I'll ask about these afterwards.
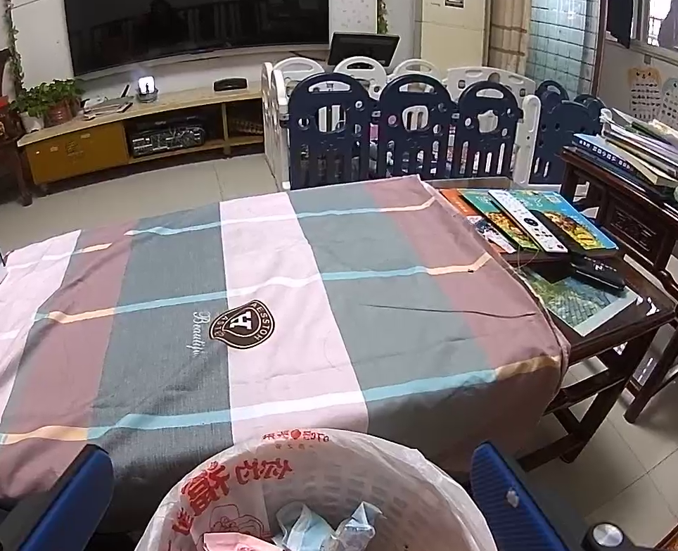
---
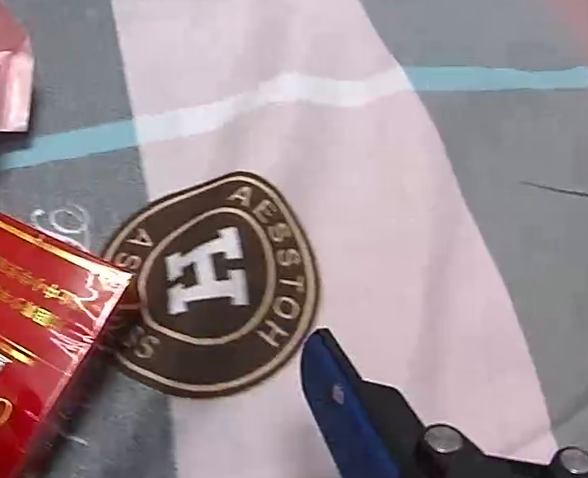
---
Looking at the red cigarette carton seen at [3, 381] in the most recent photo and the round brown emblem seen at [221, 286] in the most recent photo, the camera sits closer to the red cigarette carton.
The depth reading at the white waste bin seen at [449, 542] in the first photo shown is 0.3 metres.
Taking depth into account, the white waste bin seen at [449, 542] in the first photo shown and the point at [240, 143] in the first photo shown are 2.5 metres apart.
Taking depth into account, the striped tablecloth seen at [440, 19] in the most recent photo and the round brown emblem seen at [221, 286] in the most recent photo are 0.2 metres apart.
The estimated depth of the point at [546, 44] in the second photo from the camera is 0.3 metres.
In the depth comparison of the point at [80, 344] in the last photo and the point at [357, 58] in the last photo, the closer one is the point at [80, 344] in the last photo.
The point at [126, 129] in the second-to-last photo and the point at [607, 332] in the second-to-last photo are 2.5 metres apart.
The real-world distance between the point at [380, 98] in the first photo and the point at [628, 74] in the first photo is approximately 2.8 metres.
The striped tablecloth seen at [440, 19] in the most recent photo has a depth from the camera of 0.3 metres.
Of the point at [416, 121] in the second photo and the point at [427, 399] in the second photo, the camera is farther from the point at [416, 121] in the second photo.
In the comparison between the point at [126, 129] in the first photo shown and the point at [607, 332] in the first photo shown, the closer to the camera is the point at [607, 332] in the first photo shown.
